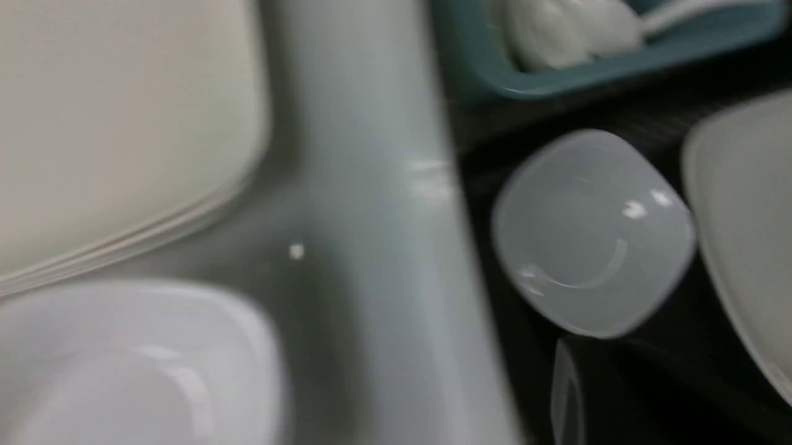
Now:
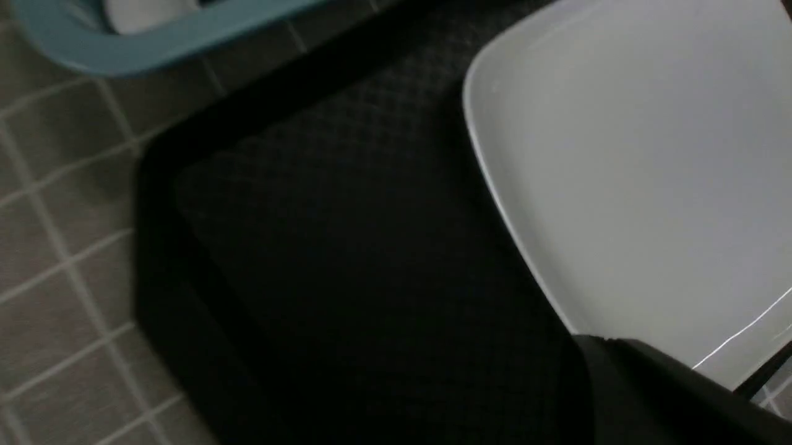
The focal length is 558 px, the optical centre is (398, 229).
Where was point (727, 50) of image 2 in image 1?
out of view
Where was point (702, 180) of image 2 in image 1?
out of view
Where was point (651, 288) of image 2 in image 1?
out of view
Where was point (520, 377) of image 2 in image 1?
[702, 378]
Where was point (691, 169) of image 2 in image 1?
out of view
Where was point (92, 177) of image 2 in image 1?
hidden
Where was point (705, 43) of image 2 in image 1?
out of view
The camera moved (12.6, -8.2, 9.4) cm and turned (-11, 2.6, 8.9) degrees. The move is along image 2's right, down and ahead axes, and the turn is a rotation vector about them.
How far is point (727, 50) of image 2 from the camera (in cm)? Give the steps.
Match in image 1: out of view, so can't triangulate
Depth: about 35.4 cm
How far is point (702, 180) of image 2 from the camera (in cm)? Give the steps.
Match in image 1: out of view, so can't triangulate
Depth: about 33.6 cm
